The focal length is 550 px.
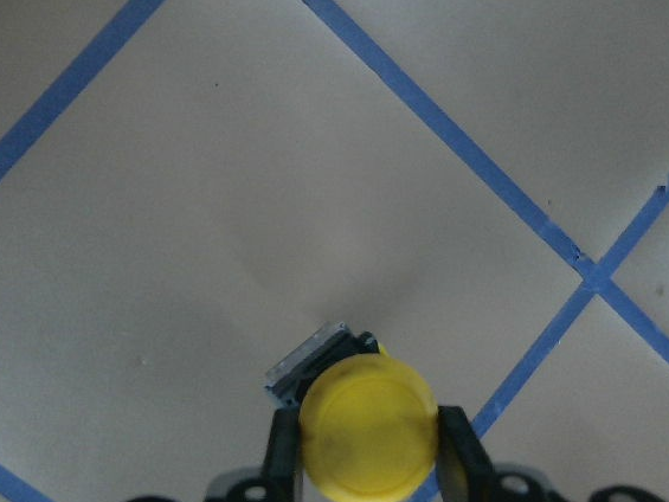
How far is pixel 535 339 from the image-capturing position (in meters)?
0.272

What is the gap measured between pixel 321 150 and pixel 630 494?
176 millimetres

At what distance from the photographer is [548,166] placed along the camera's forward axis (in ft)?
0.876

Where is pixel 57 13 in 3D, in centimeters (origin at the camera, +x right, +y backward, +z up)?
(-11.1, -21.7, 9.5)

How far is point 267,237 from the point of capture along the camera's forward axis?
241 millimetres

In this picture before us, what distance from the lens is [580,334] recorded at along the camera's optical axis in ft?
0.908

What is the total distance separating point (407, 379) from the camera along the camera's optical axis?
14.9cm

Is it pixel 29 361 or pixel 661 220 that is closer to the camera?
pixel 29 361

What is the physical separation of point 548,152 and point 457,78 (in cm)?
5.8

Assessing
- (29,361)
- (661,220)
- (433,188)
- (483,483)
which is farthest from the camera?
(661,220)

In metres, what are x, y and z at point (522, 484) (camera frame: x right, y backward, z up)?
(0.038, -0.113, -0.048)

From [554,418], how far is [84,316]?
226 millimetres

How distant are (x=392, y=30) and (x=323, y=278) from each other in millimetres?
116

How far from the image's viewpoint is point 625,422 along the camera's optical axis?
0.286 m

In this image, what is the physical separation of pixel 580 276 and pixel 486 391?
74 mm

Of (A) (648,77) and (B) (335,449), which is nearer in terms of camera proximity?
(B) (335,449)

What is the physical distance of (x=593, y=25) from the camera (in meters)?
0.267

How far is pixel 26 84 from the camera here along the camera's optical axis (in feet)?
0.712

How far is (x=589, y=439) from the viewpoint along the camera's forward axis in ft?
0.925

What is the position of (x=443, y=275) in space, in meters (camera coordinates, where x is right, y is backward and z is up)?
(0.051, -0.260, -0.011)

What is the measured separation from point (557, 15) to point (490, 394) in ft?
0.605

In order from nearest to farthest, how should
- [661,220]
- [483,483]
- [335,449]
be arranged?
[483,483], [335,449], [661,220]

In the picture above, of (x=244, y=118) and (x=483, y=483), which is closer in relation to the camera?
(x=483, y=483)
